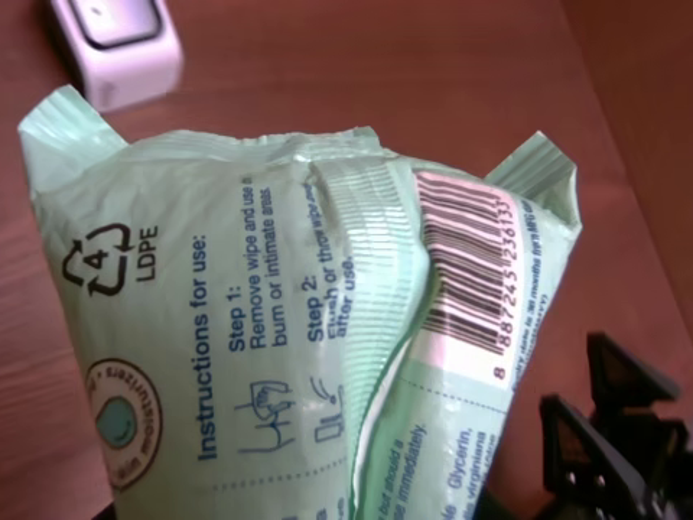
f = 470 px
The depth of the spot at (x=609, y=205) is 85.0 centimetres.
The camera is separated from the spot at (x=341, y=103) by 57.4 centimetres.
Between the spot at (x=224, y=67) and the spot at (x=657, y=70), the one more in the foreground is the spot at (x=224, y=67).
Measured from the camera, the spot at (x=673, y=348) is 85.9 centimetres away.
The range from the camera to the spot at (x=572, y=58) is 89.5 centimetres.
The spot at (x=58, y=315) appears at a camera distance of 36.4 centimetres.
